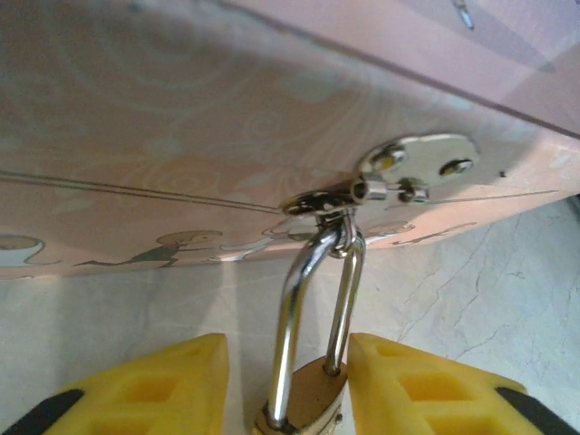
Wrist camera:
To shift a zoomed-in viewing window from the small brass padlock at (304, 403) over to the gold clasp at (412, 172), would the window move right or left?
=> right
With y growing downward, would a filter keeping objects whose y is smaller than the y of the gold clasp at (412, 172) keep the small brass padlock at (304, 403)?
=> no
If the gripper were directly over the small brass padlock at (304, 403) but should be over the gold clasp at (412, 172), which way should it shift to correct the error, left or right?
=> right
If the photo were flipped upside down, which of the gold clasp at (412, 172) or the small brass padlock at (304, 403) would end up nearer the bottom edge?
=> the gold clasp
